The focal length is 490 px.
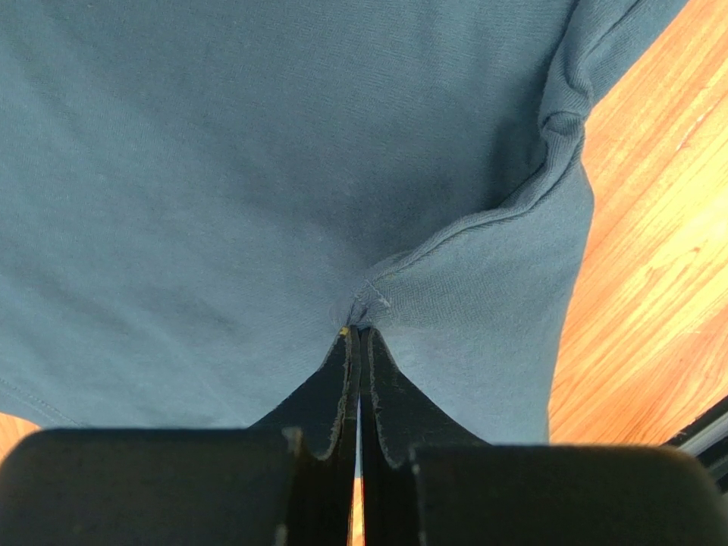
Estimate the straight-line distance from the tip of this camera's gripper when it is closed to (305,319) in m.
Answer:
0.07

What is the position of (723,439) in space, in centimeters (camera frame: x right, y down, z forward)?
(20.3, 9.4, 27.3)

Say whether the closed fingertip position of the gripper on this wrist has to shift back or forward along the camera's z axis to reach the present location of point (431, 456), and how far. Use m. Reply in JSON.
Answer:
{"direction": "back", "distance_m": 0.116}

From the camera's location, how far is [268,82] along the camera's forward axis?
158 millimetres

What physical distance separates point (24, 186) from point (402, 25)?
0.15 metres

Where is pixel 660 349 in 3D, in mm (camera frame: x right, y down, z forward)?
(139, 36, 228)

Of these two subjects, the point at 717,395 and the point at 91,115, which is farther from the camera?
the point at 717,395

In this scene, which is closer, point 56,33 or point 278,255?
point 56,33

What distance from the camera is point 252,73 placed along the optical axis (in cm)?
15.6

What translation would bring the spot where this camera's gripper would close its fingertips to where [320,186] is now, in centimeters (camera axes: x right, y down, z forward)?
(-1.5, -5.2, 3.2)

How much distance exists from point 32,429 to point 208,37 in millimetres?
255

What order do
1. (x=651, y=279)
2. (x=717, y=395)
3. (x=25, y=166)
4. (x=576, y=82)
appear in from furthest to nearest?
(x=717, y=395), (x=651, y=279), (x=25, y=166), (x=576, y=82)

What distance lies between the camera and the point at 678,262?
198 millimetres

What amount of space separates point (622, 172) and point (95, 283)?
0.22 metres

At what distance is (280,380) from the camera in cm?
24.4

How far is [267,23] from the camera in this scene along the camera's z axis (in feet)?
0.48

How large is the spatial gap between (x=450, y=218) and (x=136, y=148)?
11.6 cm

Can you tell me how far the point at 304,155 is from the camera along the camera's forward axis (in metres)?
0.17

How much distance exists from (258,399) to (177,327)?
5.8 centimetres

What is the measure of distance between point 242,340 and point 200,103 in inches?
4.32

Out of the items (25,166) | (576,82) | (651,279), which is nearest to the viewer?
(576,82)

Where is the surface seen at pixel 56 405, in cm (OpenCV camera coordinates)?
(-16.4, 7.1, 26.0)

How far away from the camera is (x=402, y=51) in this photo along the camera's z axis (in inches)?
5.92

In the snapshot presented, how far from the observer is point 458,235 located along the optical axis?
16.9cm

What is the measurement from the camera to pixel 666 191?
0.18 m

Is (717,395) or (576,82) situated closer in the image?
(576,82)

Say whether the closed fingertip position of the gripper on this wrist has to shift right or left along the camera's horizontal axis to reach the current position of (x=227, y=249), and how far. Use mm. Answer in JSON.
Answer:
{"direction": "left", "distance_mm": 54}
